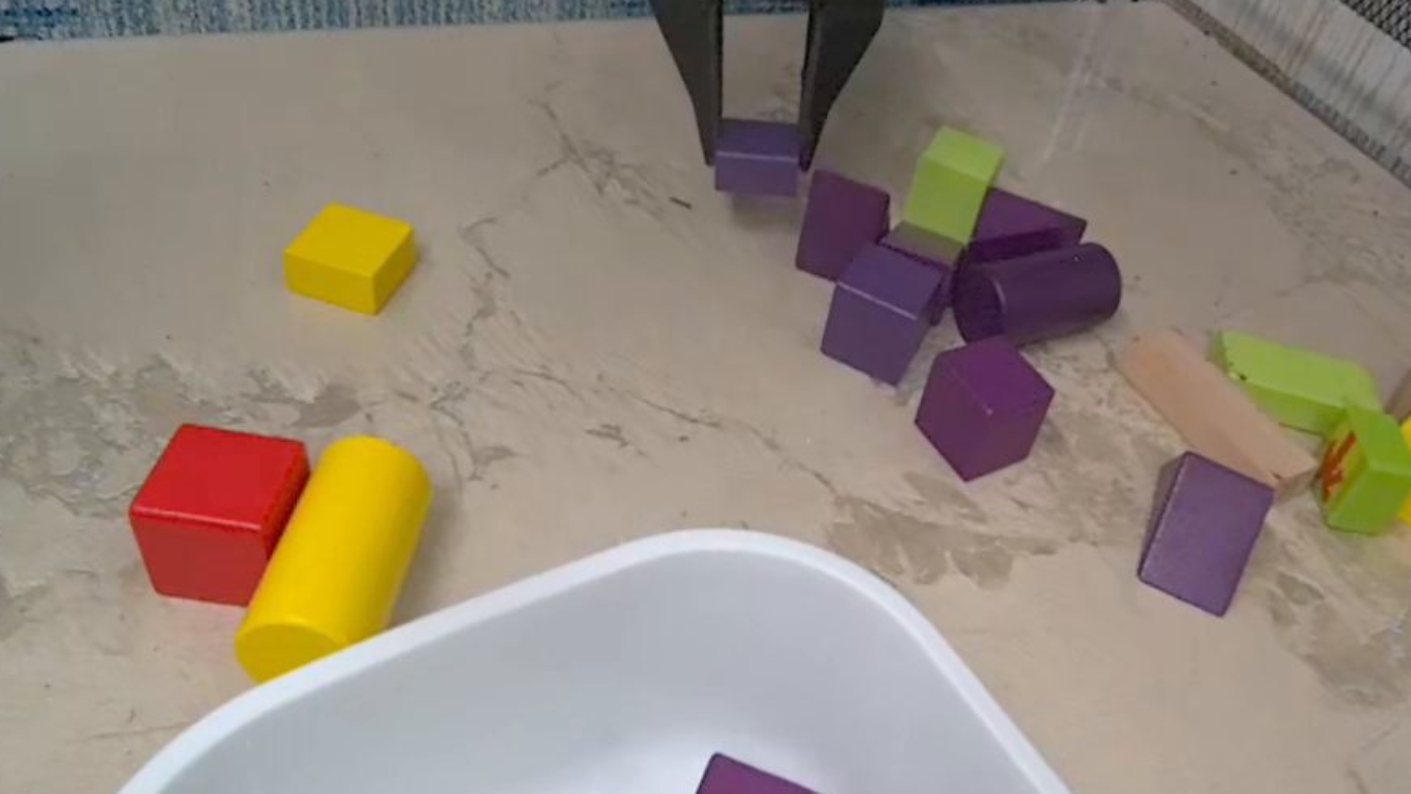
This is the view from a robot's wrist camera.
**Question:** Would the yellow cylinder at (337,564) be in the half of this photo touching the neighbouring image if the neighbour went on the right?
**Answer:** no

**Question:** If the column index for the purple cylinder at (1047,296) were accidentally copied from the yellow cylinder at (337,564), would it be too small or too large, with columns numbered left to right?
**Answer:** too small

**Question:** Would it be accurate to say the red block at (220,497) is farther from the camera than the purple cylinder at (1047,296)?
**Answer:** no

**Question:** If one arm comes in from the left edge of the photo and another from the right, which arm is farther from the red block at (220,497), right or left?
**Answer:** right

**Question:** If the screen darkens row by row starting at the top, which of the yellow cylinder at (337,564) or the purple cylinder at (1047,296) goes dark first?
**Answer:** the purple cylinder

**Question:** Suppose the red block at (220,497) and the purple cylinder at (1047,296) swapped spots. In the image, which side of the purple cylinder at (1047,296) would the red block at (220,497) then be on: left or right?
**Answer:** right

